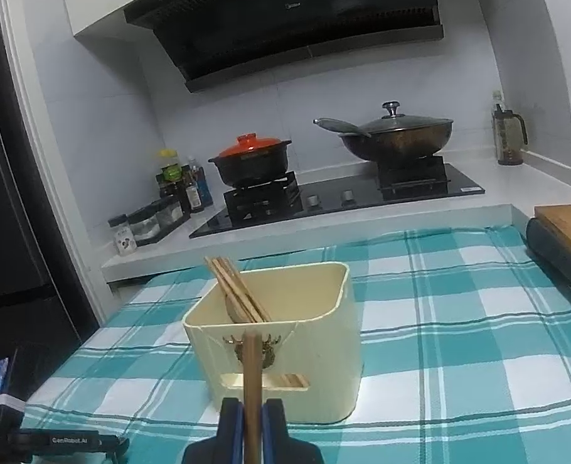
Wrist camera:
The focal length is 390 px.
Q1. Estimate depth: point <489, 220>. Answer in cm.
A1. 72.9 cm

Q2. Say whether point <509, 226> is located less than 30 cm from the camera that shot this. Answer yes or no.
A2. No

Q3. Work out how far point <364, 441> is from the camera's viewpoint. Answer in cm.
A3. 31.6 cm

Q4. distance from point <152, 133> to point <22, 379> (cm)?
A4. 123.2 cm

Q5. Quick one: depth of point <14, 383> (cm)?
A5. 24.9 cm

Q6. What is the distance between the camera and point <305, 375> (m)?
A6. 0.337 m

